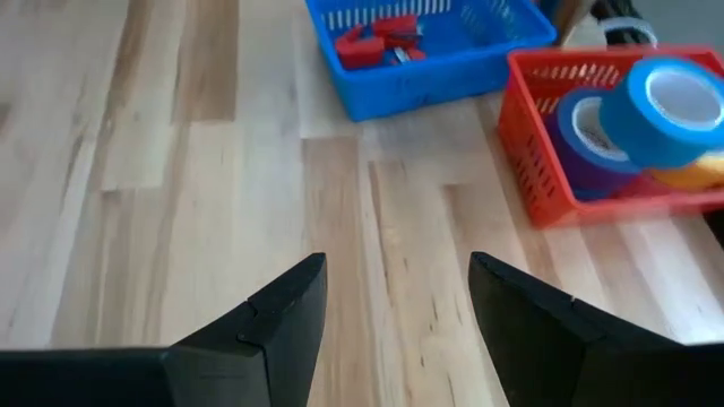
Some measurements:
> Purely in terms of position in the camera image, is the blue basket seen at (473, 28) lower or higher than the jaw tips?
The blue basket seen at (473, 28) is higher in the camera image.
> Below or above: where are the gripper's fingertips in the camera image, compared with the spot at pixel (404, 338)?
The gripper's fingertips appear above the spot at pixel (404, 338) in the camera image.
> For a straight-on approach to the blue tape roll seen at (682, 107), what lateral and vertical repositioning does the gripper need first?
The move is 174mm to the right and 34mm up.
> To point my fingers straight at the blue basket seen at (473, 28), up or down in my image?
Looks like up.
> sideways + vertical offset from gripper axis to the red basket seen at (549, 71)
Adjust 110mm to the right and 53mm up.
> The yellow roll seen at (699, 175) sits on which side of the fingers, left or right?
From what I can see, right.
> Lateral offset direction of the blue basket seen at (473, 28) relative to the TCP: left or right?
Should be right.
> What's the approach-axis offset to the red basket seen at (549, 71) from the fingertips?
The red basket seen at (549, 71): 164mm.
